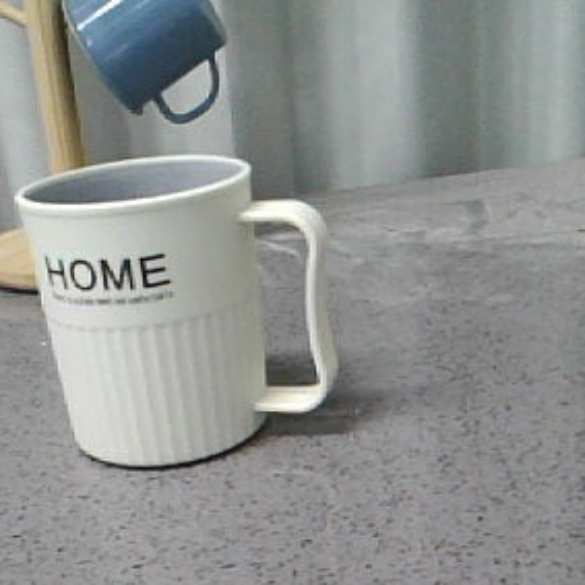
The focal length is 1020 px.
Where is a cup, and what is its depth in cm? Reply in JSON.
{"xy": [154, 311], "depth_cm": 33.9}
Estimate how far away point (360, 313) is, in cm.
50.5
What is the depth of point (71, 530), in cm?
33.3
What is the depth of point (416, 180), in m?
0.796
